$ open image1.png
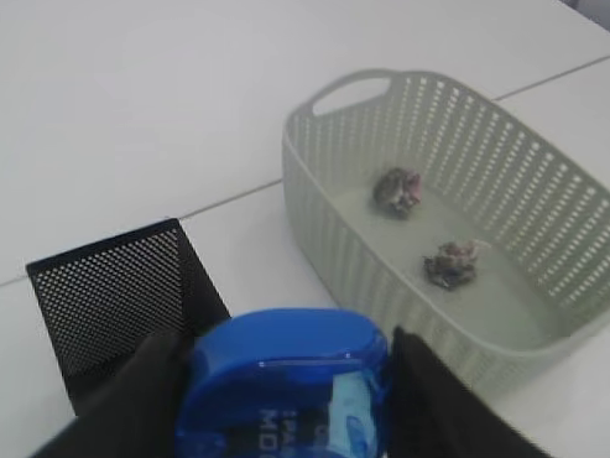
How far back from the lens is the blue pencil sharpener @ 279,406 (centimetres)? 10.3 centimetres
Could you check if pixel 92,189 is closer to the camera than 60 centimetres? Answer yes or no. yes
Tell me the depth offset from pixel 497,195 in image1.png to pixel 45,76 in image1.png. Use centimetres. 8.4 centimetres
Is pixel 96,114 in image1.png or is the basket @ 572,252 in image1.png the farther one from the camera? pixel 96,114 in image1.png
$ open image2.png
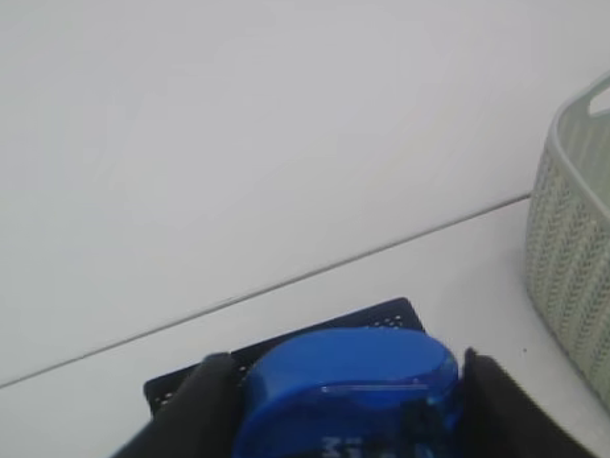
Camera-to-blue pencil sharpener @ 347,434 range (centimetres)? 10.1 centimetres
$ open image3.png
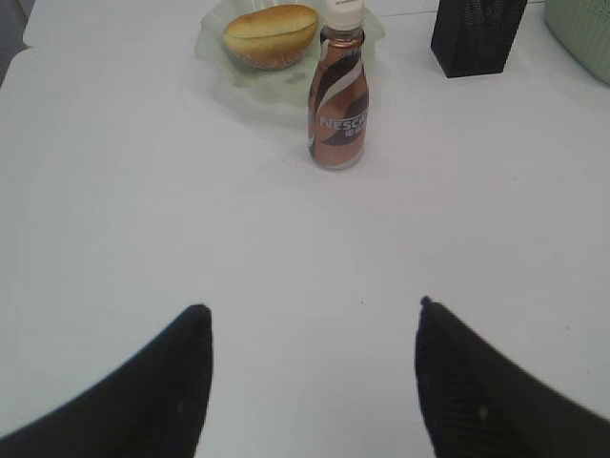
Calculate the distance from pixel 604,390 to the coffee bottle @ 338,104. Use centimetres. 30.3 centimetres
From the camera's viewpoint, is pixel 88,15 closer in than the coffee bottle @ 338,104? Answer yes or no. no
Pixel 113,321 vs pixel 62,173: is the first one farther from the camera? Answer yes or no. no
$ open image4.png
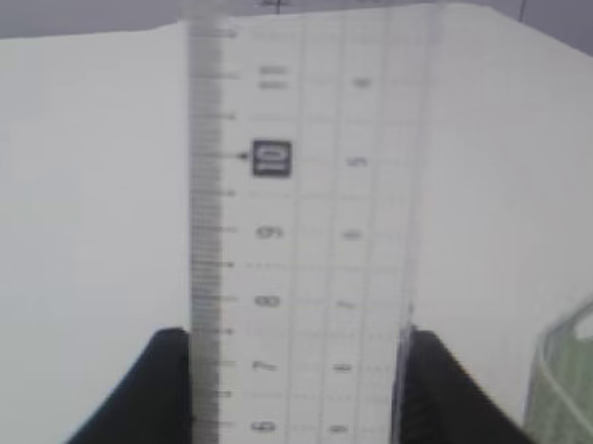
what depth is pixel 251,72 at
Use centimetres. 9.9 centimetres
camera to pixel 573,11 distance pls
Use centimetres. 108.0 centimetres
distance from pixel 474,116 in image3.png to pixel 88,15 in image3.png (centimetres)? 55.6 centimetres
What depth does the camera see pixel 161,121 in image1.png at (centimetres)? 50.4 centimetres
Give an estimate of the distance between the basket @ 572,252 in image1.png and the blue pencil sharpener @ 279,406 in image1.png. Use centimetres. 34.2 centimetres
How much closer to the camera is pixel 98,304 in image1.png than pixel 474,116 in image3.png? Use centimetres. 23.1 centimetres
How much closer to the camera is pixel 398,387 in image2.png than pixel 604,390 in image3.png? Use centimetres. 24.3 centimetres
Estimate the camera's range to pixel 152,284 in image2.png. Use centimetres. 30.7 centimetres
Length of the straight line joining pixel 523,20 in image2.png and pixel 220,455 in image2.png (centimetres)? 43.9 centimetres
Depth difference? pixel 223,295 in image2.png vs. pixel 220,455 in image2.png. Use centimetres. 20.6 centimetres
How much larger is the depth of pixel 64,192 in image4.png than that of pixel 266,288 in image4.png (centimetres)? 41.3 centimetres
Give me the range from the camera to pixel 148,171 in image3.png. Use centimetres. 48.8 centimetres
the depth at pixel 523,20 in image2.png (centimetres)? 45.9 centimetres
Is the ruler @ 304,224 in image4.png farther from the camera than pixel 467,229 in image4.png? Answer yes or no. no
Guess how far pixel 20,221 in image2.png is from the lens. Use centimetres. 33.0 centimetres
